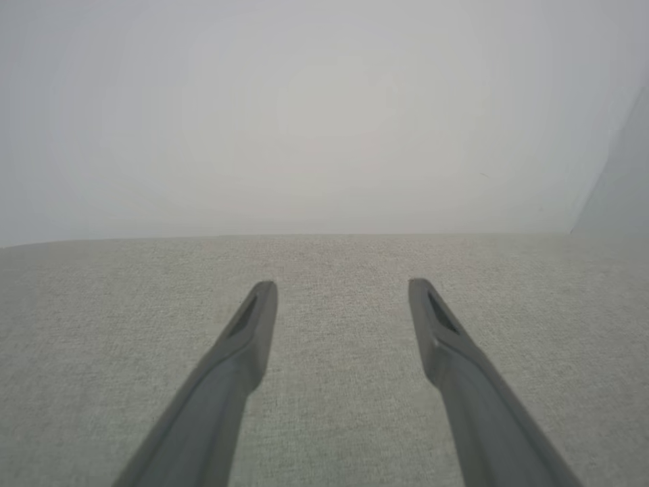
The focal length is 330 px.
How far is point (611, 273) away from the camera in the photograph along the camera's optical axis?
0.278 metres

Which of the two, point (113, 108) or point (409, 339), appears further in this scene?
point (113, 108)

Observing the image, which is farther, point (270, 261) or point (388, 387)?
point (270, 261)

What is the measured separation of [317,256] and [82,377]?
0.614 feet

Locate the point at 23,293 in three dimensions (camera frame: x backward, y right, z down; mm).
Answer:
(-286, -254, 42)

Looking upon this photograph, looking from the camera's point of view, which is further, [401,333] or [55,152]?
[55,152]

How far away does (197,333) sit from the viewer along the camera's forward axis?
0.235m

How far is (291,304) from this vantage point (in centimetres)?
25.4

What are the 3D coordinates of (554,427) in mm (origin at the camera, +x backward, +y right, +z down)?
(-172, 126, 102)

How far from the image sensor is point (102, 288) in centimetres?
28.2

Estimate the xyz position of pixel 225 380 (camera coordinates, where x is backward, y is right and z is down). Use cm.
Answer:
(-7.1, -2.1, 2.9)

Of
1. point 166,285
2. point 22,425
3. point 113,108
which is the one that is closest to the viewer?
point 22,425

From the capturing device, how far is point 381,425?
17.8 centimetres

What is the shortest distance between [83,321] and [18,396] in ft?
0.198

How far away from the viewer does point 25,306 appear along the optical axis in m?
0.271

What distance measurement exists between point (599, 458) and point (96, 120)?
0.545 meters

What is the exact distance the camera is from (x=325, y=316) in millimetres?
243

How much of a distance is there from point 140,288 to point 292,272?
0.404 feet

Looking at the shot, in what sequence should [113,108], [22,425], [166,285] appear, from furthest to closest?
[113,108] > [166,285] > [22,425]

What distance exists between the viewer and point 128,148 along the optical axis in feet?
1.377

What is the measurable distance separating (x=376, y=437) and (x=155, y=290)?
8.01 inches

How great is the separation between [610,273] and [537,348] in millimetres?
140

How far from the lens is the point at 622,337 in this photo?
0.218 meters
